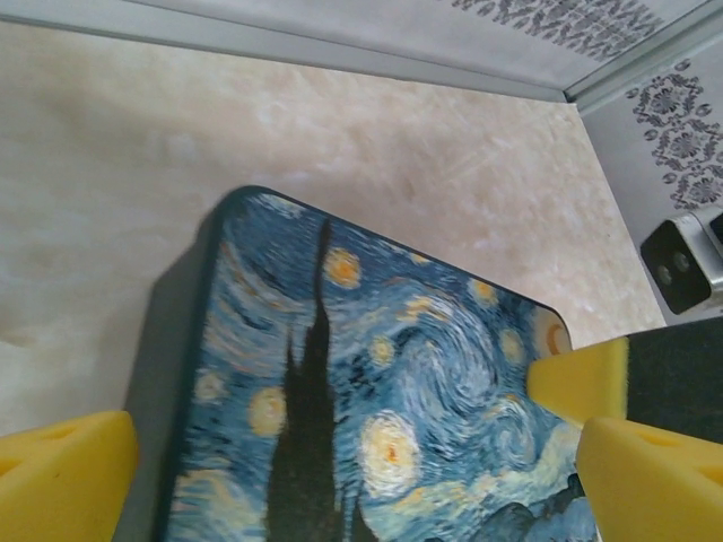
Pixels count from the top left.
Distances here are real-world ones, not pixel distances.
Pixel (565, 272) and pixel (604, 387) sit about 27cm from each other.
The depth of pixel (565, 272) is 39cm.
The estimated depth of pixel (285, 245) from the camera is 12cm.
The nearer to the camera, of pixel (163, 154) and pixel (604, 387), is pixel (604, 387).
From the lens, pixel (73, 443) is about 8cm away.
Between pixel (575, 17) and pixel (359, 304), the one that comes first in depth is pixel (359, 304).
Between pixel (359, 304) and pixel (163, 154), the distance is 12cm.
